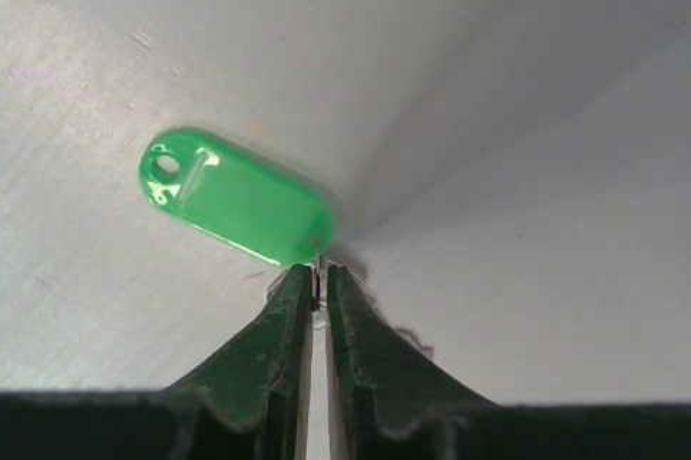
Depth-wise, along the approach, the green key lies in front of the fingers by 0.5 inches.
The off-center distance of the green key from the gripper centerline is 0.8 inches left.
